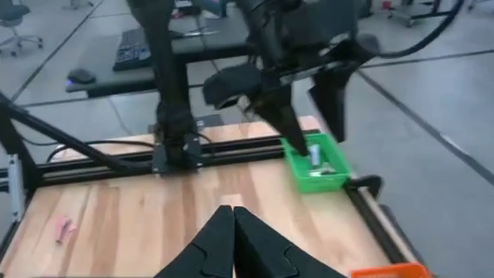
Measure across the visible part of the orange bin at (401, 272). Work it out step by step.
Real size ≈ 10.8 cm
Opposite edges: (353, 271), (429, 272)
Size in the image = sqrt((429 - 353)^2 + (272 - 271)^2) = 76 px
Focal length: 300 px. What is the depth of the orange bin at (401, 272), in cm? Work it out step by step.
Distance from the camera = focal length * real size / size in the image = 300 * 10.8 / 76 = 42.6 cm
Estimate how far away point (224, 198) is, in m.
0.67
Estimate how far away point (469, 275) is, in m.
1.35
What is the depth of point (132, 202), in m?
0.68
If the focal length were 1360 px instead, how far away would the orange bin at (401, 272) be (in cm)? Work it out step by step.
Distance from the camera = focal length * real size / size in the image = 1360 * 10.8 / 76 = 193.3 cm
